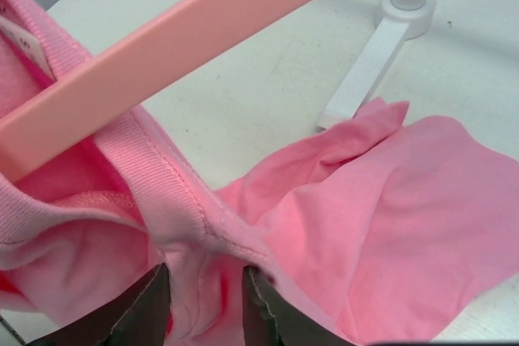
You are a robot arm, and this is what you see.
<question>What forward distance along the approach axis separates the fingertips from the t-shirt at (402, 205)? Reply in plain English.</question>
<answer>In the pointing direction, the distance still to close between the jaws and the t-shirt at (402, 205) is 14.1 centimeters.</answer>
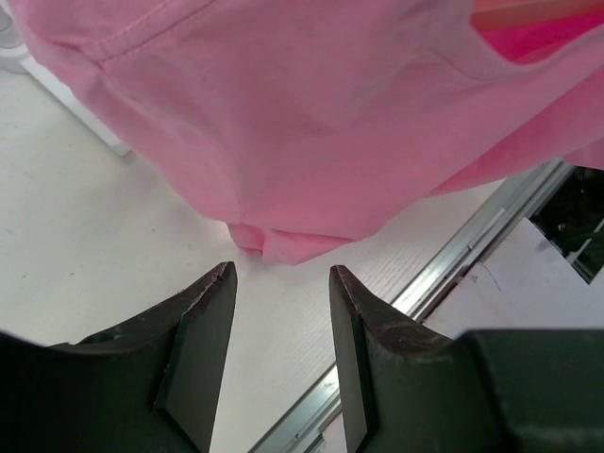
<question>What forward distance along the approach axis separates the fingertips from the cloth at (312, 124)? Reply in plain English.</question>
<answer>In the pointing direction, the distance still to close between the jaws and the cloth at (312, 124) is 8.6 centimeters.</answer>
